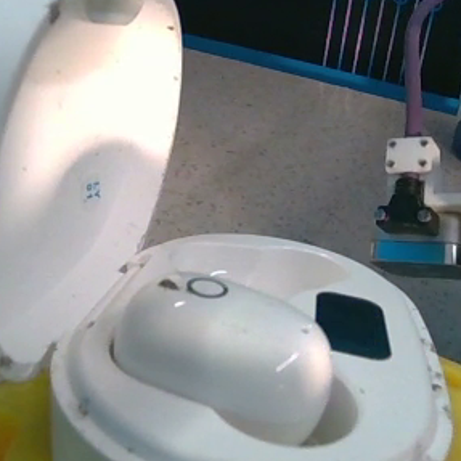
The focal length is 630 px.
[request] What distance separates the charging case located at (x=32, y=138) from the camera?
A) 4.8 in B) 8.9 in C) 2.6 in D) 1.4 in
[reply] C)
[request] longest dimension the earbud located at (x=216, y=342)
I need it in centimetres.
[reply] 2.0 cm.
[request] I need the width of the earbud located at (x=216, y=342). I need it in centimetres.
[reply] 1.2 cm.
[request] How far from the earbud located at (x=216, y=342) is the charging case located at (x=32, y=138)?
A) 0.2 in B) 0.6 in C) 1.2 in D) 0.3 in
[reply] C)
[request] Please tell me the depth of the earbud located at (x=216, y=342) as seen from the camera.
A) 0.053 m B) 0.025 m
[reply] A)
